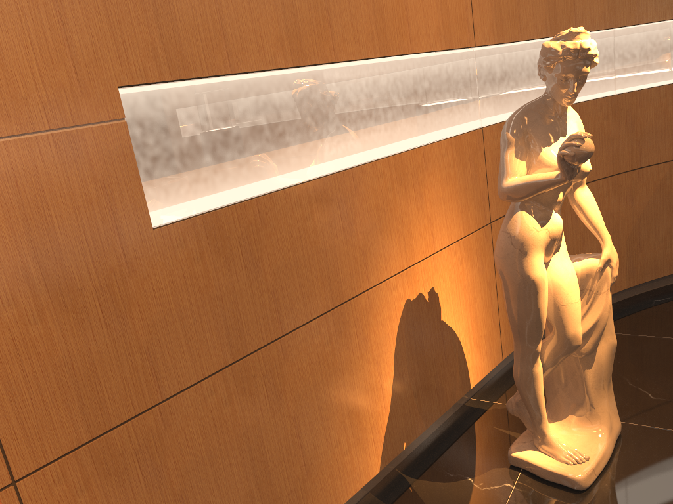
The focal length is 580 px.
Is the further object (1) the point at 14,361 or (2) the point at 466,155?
(2) the point at 466,155

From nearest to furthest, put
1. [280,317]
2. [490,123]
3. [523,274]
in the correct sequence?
1. [280,317]
2. [523,274]
3. [490,123]

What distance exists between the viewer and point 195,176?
1800mm

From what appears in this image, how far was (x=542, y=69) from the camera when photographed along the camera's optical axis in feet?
7.17

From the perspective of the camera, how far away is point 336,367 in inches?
91.9

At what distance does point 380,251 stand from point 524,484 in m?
1.19

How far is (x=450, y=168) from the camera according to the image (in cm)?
284

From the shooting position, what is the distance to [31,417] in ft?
4.88

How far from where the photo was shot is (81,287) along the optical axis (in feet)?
5.12

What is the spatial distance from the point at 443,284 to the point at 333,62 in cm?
123

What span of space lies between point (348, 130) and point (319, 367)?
3.06ft

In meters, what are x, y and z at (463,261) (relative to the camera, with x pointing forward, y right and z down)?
(2.99, 0.65, 0.05)

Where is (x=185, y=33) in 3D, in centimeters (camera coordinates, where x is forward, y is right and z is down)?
(173, -45, -65)

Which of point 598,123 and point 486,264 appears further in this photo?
point 598,123

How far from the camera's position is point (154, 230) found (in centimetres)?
171

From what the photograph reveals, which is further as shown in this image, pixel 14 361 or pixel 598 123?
pixel 598 123

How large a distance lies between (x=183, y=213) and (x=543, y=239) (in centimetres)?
136

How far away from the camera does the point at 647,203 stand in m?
4.02

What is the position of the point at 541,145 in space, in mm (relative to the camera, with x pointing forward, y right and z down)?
(2193, 770, -402)

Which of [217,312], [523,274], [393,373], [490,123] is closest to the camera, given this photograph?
[217,312]

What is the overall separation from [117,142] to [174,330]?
58 centimetres

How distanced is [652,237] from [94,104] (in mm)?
3840

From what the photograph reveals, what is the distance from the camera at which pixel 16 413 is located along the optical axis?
1.46 m
